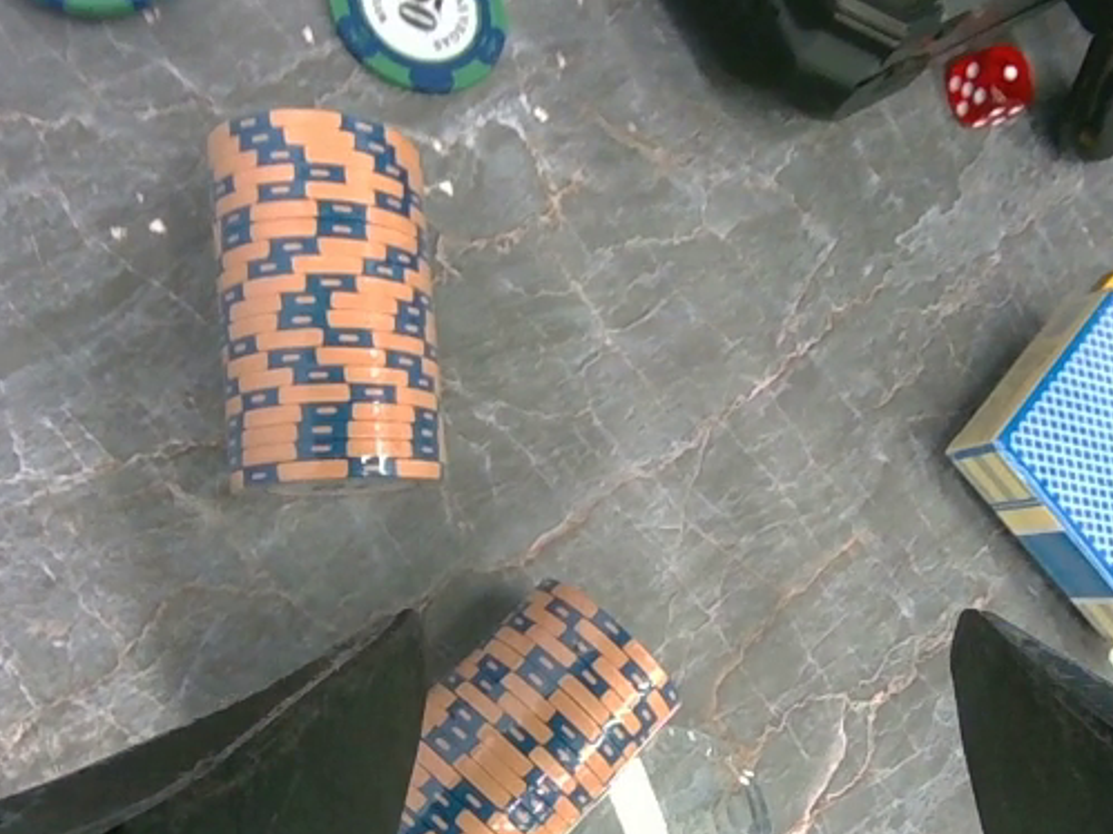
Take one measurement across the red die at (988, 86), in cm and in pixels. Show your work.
Physical size ~ 2.4 cm
Edges: (946, 97), (1030, 76)
Apparent size = sqrt((1030 - 946)**2 + (97 - 76)**2) = 87 px
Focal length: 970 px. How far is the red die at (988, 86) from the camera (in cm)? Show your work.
Distance from the camera = focal length * physical size / apparent size = 970 * 2.4 / 87 = 26.8 cm
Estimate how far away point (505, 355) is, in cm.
22.4
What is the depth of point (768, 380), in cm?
25.2
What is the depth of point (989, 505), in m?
0.279
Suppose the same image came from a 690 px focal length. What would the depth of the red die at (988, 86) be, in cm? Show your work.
Distance from the camera = focal length * physical size / apparent size = 690 * 2.4 / 87 = 19.0 cm
